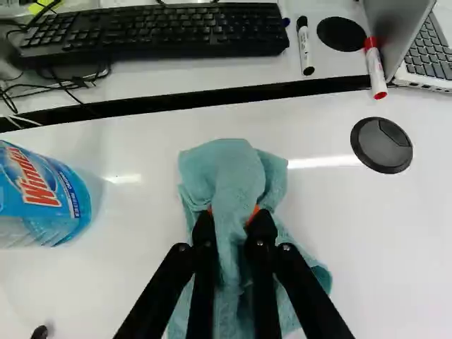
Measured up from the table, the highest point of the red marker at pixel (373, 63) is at 1.9 centimetres.
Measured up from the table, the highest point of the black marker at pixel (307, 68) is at 1.9 centimetres.
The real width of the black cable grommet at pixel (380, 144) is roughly 9.2 centimetres.
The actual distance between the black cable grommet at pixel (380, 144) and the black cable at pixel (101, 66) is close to 44.3 centimetres.
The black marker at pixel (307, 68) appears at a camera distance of 25.8 centimetres.
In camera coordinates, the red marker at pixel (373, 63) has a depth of 26.0 centimetres.
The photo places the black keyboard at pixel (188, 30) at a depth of 25.9 centimetres.
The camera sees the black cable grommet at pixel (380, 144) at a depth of 23.8 centimetres.
